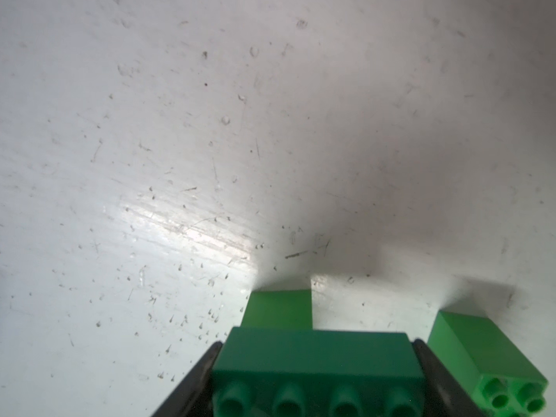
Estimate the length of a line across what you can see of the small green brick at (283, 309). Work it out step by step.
Physical size ~ 3.1 cm
Edges: (244, 311), (311, 309)
Size in pixels = sqrt((311 - 244)**2 + (311 - 309)**2) = 67 px
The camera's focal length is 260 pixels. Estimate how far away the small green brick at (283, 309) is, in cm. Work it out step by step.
Depth = focal length * physical size / size in pixels = 260 * 3.1 / 67 = 12.0 cm
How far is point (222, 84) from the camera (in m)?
0.11
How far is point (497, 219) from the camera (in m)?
0.13
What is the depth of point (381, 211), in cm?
12.8
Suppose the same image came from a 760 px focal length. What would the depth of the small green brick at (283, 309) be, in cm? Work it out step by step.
Depth = focal length * physical size / size in pixels = 760 * 3.1 / 67 = 35.2 cm
